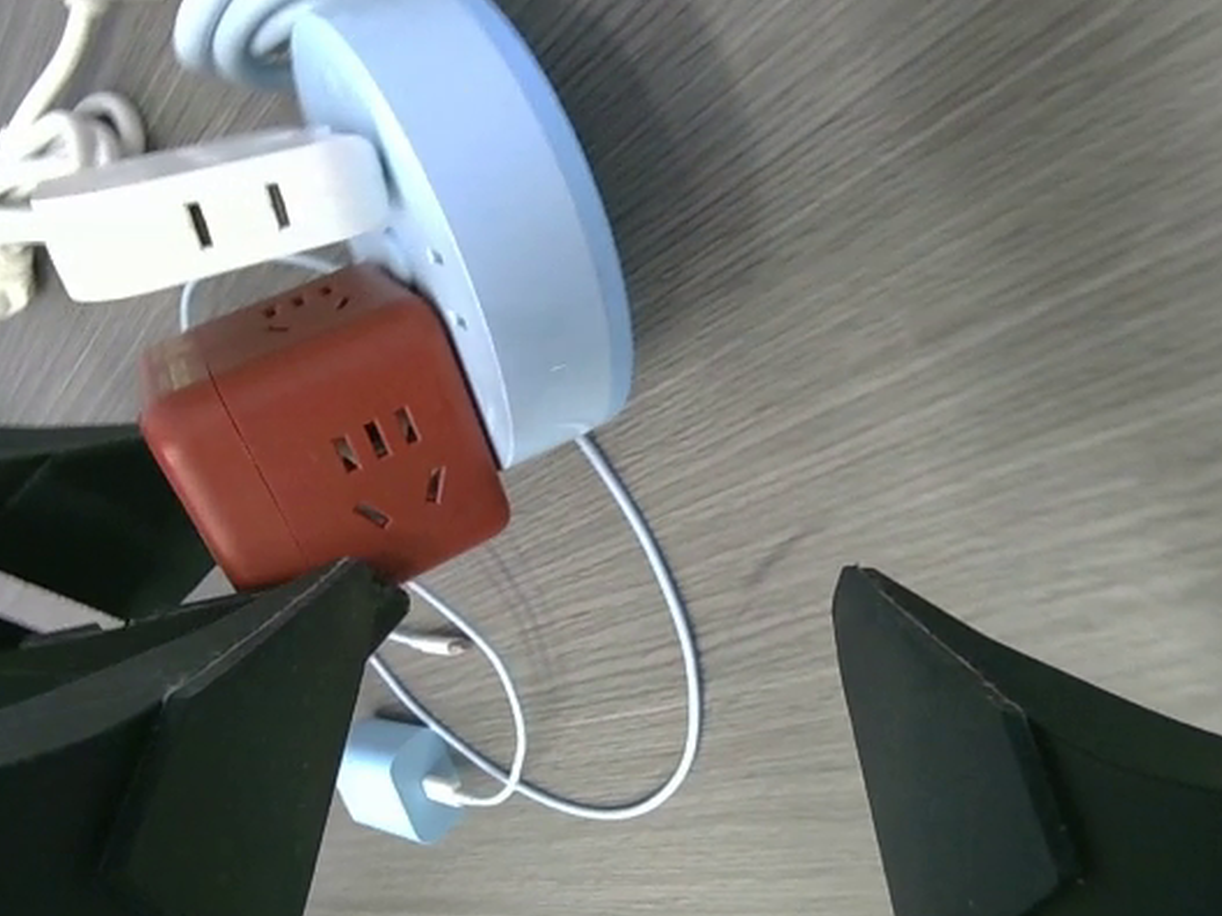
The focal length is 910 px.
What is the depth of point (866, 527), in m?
0.21
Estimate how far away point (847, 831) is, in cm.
25.7
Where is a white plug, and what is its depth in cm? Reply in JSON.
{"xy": [172, 219], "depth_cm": 14.4}
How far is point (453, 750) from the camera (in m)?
0.36
